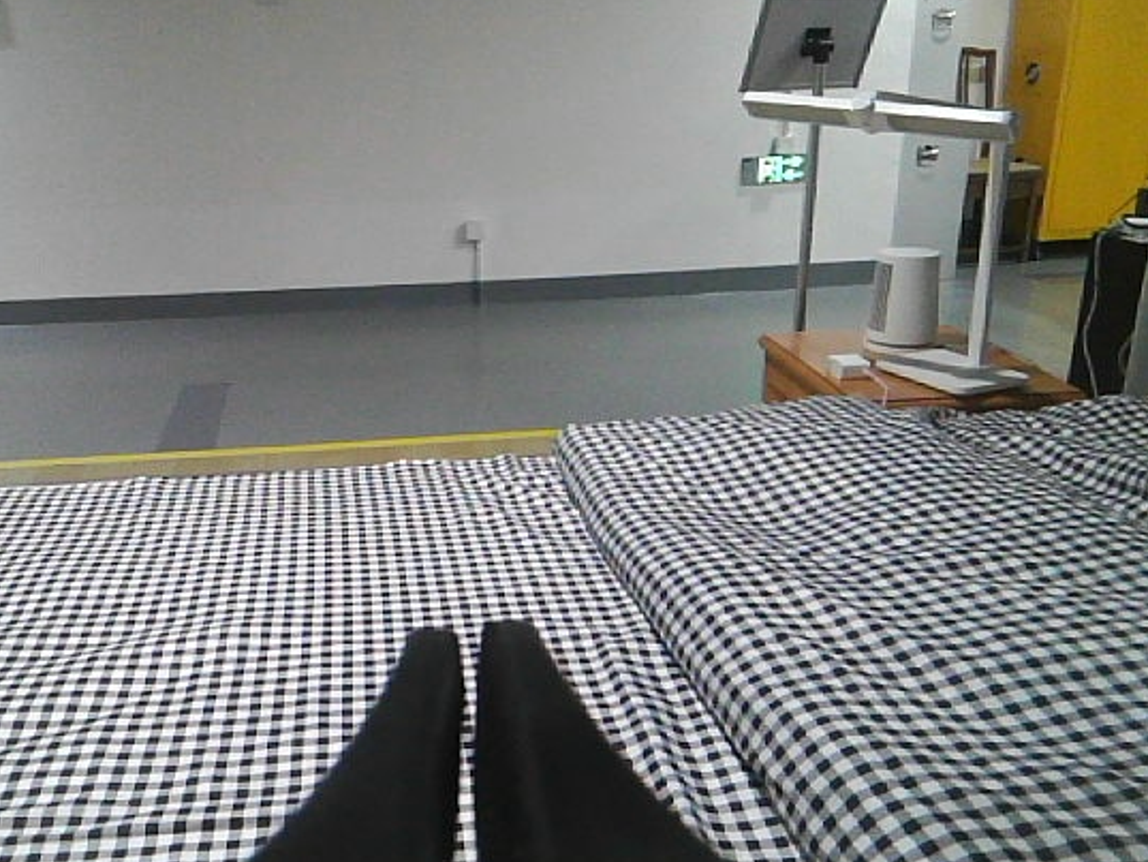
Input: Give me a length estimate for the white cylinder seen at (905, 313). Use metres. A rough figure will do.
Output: 0.2m
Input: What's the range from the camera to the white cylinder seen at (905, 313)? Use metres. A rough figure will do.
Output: 2.0m
